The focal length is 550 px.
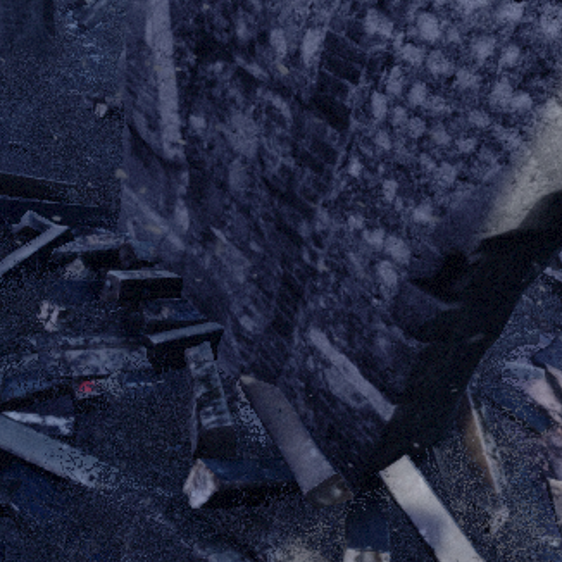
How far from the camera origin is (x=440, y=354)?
2.62 meters

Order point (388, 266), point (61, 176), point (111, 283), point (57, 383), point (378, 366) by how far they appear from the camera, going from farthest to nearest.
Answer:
point (61, 176)
point (111, 283)
point (57, 383)
point (378, 366)
point (388, 266)

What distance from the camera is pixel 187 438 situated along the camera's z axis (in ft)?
11.1

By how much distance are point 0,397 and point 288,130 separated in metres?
2.36

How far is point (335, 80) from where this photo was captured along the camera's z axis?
9.02ft

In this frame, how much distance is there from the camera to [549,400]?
182 inches

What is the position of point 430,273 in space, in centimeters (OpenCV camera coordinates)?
(66, -2, 241)

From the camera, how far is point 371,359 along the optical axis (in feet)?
9.15

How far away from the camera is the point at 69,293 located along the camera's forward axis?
13.8 feet

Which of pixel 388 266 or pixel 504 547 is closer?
pixel 388 266

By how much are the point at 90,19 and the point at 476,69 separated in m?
11.0

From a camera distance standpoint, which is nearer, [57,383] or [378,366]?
[378,366]

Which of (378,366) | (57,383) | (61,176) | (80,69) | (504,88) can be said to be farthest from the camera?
(80,69)

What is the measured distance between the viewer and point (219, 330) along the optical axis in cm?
396

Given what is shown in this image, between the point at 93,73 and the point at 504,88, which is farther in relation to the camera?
the point at 93,73

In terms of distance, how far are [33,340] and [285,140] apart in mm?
2171

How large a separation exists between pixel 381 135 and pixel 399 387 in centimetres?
117

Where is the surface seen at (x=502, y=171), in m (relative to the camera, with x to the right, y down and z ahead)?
(0.82, -0.39, 2.08)

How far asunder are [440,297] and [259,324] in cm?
153

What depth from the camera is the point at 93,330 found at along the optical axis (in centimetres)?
409

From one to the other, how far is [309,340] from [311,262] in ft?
1.50

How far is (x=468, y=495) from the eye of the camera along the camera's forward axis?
10.9 feet

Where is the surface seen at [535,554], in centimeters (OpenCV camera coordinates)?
(163, 175, 319)
